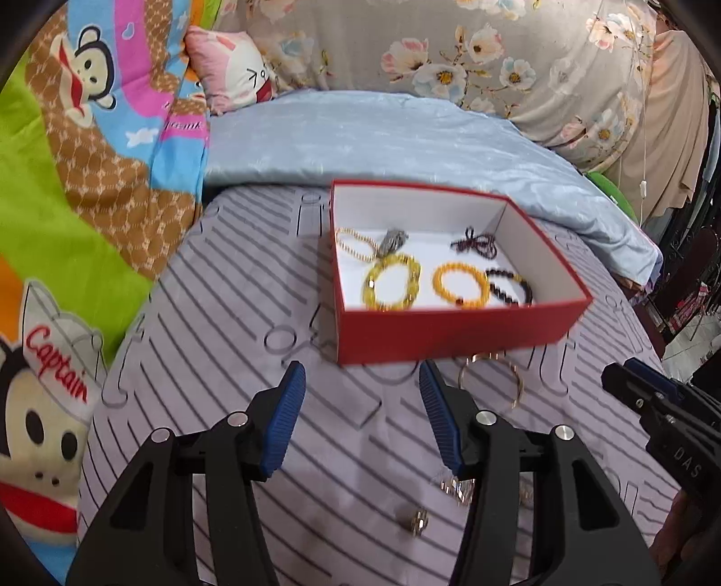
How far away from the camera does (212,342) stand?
19.9 centimetres

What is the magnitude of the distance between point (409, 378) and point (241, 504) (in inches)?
6.69

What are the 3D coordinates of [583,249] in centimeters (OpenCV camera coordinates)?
(41.2, -8.0, 38.5)

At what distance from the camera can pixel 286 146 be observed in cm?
42.1

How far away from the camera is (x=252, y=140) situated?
0.443m

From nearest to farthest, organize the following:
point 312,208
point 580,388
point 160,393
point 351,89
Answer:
point 160,393, point 580,388, point 312,208, point 351,89

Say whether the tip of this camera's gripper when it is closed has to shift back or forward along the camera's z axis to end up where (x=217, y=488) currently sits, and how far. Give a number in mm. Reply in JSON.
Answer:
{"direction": "back", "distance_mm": 84}

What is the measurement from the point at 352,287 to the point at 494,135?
91.4 cm

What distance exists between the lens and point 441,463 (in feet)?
0.515

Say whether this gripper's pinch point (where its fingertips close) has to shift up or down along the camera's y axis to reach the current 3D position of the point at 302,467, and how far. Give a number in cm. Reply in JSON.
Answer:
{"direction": "down", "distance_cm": 7.7}

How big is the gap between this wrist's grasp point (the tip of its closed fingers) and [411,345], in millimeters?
70

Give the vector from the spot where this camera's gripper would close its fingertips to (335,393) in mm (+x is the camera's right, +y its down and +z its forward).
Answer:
(-18, 37, 57)

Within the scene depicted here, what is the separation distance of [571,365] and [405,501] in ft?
0.684

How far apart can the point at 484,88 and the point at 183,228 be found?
1.197m

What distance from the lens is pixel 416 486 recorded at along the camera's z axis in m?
0.145

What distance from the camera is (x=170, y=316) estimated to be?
208mm

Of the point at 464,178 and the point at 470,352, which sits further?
the point at 464,178

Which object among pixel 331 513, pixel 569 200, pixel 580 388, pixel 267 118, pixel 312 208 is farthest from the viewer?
pixel 267 118

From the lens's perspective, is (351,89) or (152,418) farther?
(351,89)

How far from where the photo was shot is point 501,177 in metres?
0.445

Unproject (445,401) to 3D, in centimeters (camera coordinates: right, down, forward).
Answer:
(2.9, 3.7, 8.7)

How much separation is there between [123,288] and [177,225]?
13.1cm

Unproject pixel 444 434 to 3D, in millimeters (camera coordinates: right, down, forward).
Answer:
(27, 47, 80)

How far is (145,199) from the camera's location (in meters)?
0.294

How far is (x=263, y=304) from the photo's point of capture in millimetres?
233

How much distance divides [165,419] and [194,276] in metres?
0.147

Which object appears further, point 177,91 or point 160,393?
point 177,91
